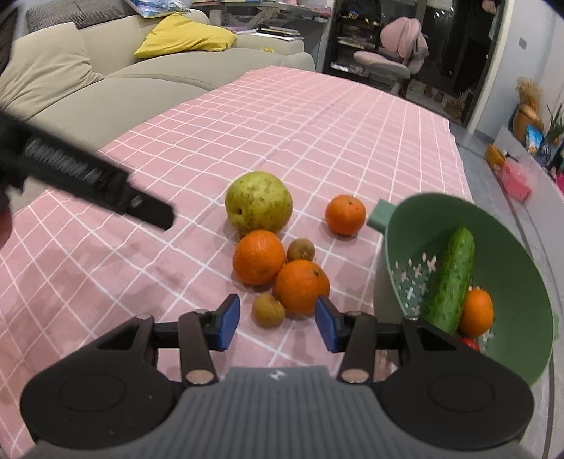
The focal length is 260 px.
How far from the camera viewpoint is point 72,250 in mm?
230

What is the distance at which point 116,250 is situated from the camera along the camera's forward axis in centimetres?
23.8

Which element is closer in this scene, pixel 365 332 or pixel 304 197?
pixel 365 332

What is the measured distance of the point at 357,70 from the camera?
2094 millimetres

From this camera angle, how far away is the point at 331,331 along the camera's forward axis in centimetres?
9.9

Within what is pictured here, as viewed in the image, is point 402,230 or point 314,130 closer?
point 402,230

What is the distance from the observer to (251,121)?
1.510ft

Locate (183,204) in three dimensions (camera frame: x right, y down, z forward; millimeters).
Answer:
(-109, -40, 292)

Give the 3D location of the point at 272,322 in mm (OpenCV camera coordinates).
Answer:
(-4, 65, 199)

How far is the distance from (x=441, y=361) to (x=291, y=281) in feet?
0.484

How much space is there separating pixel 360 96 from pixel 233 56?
23.10 inches

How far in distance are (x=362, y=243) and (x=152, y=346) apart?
24.6 cm

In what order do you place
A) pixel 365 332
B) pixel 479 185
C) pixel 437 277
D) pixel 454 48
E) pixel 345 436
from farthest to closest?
pixel 454 48
pixel 479 185
pixel 437 277
pixel 365 332
pixel 345 436

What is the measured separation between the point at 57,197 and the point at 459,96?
14.018ft

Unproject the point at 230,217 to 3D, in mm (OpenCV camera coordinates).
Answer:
(-43, -20, 241)

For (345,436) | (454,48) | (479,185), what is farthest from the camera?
(454,48)

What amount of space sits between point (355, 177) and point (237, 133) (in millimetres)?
207

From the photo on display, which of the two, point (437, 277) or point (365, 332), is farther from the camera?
point (437, 277)

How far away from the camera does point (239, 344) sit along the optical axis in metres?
0.195

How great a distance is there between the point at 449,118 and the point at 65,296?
3317 mm

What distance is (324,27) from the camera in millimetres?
1949

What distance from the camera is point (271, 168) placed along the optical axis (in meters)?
0.357

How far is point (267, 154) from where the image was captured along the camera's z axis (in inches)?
14.94
